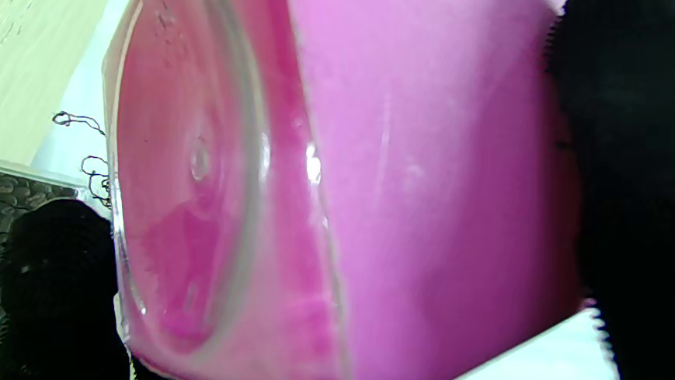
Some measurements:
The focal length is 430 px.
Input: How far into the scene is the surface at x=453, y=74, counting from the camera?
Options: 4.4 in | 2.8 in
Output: 2.8 in
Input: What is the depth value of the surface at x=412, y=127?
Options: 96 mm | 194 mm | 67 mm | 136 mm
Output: 67 mm
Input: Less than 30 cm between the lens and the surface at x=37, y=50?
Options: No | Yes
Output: No
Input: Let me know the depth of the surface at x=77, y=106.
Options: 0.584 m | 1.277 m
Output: 0.584 m
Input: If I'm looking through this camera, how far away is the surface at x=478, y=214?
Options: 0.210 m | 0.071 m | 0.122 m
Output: 0.071 m
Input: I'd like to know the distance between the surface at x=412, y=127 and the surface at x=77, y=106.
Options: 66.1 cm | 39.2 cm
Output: 66.1 cm
